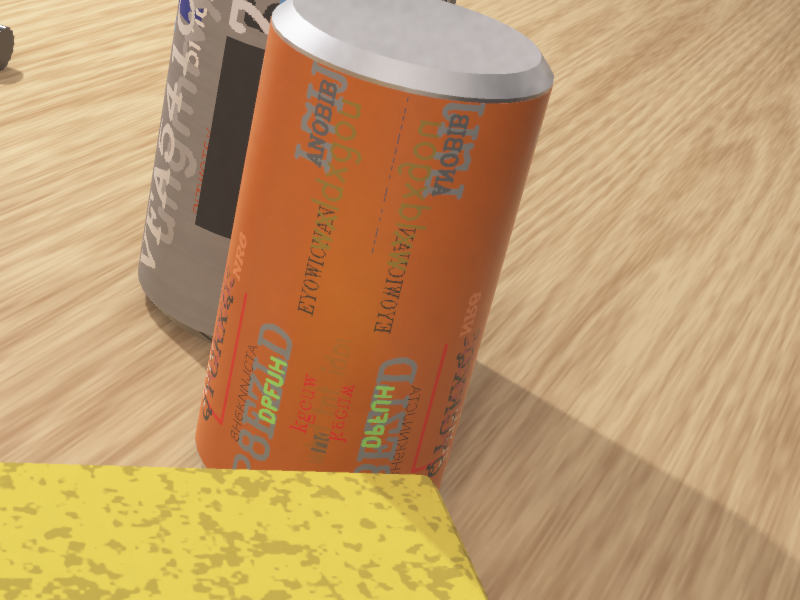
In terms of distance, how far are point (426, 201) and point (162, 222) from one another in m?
0.13

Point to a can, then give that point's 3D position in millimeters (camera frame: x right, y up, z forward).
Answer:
(368,235), at (-7, 14, 309)

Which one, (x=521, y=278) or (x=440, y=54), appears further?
(x=521, y=278)

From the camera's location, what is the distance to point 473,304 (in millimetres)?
330

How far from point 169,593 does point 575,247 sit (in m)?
0.32

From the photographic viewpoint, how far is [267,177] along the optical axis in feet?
1.04

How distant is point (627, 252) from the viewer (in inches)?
21.82

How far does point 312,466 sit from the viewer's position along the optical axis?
1.102ft

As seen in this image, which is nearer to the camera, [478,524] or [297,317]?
[297,317]

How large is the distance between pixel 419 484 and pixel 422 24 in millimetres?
105

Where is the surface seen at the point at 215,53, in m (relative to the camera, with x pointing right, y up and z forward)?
(-0.050, 0.067, 0.381)

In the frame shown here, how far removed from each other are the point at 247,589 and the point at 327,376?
74 millimetres

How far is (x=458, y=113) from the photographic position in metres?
0.30

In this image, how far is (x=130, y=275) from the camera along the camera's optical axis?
1.467 feet

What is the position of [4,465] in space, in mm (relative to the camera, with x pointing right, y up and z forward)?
(-78, -33, 279)

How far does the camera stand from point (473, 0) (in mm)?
855

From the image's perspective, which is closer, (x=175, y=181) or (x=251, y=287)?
(x=251, y=287)

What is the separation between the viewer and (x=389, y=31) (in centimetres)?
31.3
